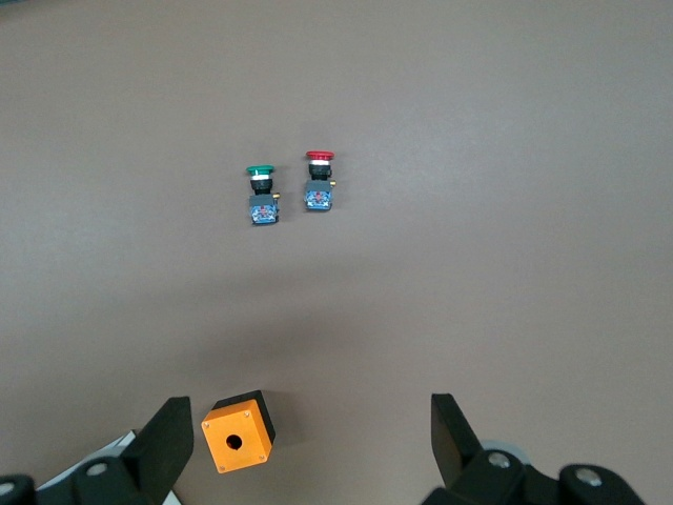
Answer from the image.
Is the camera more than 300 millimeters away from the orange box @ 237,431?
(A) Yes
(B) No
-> A
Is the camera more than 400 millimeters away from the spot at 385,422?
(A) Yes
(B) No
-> A
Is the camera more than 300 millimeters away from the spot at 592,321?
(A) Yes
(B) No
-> A
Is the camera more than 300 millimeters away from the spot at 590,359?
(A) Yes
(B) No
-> A
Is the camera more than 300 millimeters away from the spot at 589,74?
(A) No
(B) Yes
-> B
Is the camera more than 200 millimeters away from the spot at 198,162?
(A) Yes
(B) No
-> A
